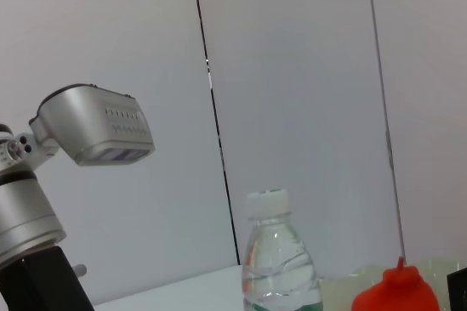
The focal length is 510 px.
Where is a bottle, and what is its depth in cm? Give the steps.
Pixel: (280, 283)
Edges: (244, 301), (318, 290)
Span in the image = sqrt((318 - 244)^2 + (301 - 290)^2) = 75 px
True span ≈ 5.7 cm
Depth = focal length * true span / span in the image = 510 * 5.7 / 75 = 38.8 cm
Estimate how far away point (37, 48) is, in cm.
81.3
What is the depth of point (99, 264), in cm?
87.2
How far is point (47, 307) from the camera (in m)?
0.344
